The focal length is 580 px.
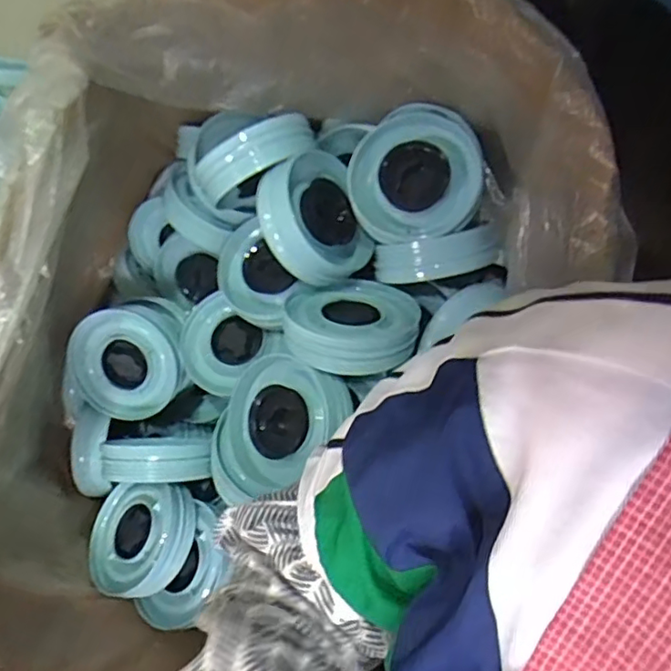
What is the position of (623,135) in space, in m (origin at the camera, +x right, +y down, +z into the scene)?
(0.607, -0.422, 1.229)

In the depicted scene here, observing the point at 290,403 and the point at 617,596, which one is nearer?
the point at 617,596

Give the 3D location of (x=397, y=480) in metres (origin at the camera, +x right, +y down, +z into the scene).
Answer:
(0.023, 0.052, 0.211)

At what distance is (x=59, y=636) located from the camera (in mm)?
566

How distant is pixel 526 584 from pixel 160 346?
1.887 ft

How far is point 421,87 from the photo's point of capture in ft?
2.069

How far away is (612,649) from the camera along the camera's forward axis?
17.3 centimetres

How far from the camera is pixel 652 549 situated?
16.7cm

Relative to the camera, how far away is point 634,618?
0.169m

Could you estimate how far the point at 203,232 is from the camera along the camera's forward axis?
0.714m

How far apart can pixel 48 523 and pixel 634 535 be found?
64.9 cm

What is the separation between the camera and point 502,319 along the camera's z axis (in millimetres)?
216

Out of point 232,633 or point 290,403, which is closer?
point 232,633

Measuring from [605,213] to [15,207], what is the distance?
1.587ft

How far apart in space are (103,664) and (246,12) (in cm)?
64.1

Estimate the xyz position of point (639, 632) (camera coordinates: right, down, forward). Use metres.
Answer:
(0.088, 0.086, 0.169)

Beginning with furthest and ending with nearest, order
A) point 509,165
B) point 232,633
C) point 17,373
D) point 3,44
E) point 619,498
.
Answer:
point 3,44, point 509,165, point 17,373, point 232,633, point 619,498

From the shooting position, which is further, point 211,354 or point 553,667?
point 211,354

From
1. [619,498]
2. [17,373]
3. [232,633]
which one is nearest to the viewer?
[619,498]

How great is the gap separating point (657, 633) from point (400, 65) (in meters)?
0.580

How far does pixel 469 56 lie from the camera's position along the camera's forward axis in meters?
0.546

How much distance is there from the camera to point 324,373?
1.804ft

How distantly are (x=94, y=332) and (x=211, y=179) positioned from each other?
22.9 cm
